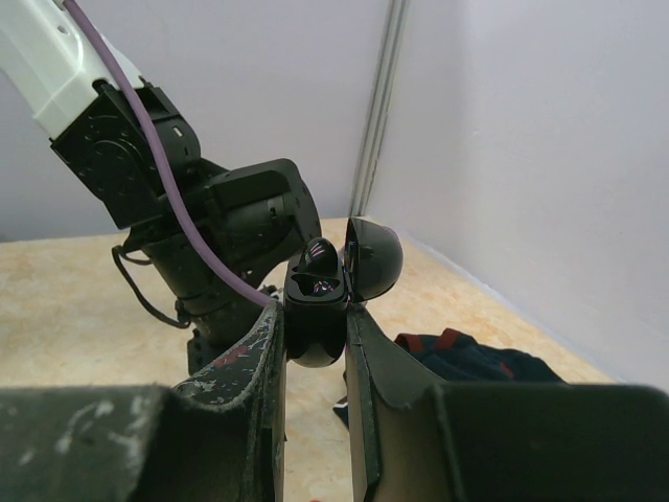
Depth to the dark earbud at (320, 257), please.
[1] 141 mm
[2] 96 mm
1
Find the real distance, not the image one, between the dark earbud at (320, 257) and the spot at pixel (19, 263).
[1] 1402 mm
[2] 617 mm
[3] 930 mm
2
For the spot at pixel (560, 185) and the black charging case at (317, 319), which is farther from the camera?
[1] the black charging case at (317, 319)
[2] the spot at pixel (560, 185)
2
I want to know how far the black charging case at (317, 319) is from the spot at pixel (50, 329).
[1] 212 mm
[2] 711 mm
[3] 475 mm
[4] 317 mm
3
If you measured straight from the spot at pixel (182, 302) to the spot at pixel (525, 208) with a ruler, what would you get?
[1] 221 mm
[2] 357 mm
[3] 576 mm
3
